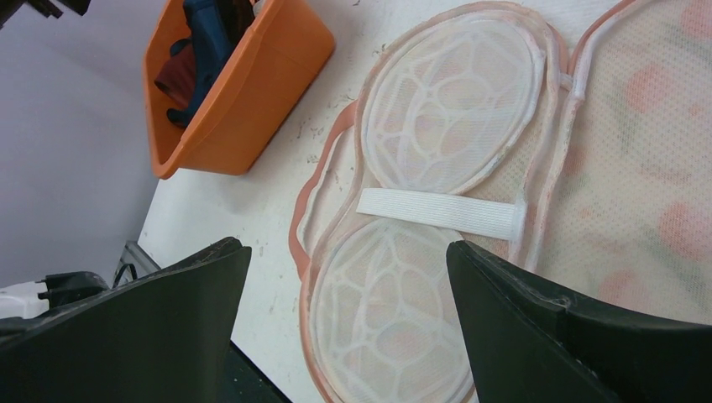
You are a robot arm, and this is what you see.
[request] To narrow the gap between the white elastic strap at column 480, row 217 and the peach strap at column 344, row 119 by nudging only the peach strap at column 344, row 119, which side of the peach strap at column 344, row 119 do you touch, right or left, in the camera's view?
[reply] Left.
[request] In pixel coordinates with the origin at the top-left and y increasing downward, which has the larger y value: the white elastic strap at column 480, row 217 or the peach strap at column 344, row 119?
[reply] The white elastic strap.
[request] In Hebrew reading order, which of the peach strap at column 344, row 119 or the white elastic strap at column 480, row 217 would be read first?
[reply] The white elastic strap.
